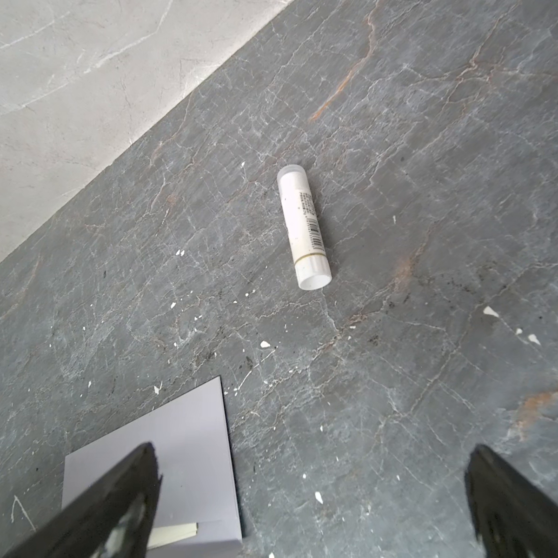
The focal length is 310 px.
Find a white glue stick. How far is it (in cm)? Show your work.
Position in the image: (304, 235)
Opposite edges: (289, 165), (317, 289)
Size in the image = √((317 - 289)² + (289 - 165)²) = 127 px
Actual size ≈ 10.0 cm
Distance = focal length · actual size / size in the image = 310 · 10.0 / 127 = 24.4 cm
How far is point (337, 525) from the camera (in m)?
0.192
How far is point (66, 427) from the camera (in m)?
0.344
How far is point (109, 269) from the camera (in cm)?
38.5
